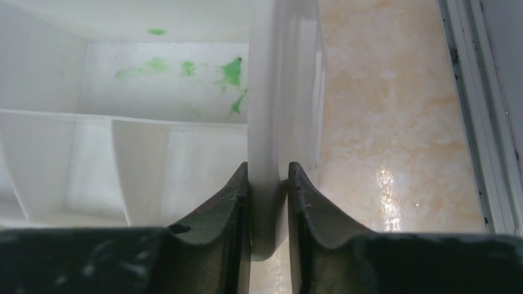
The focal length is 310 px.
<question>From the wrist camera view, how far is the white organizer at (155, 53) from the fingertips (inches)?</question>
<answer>3.7 inches.</answer>
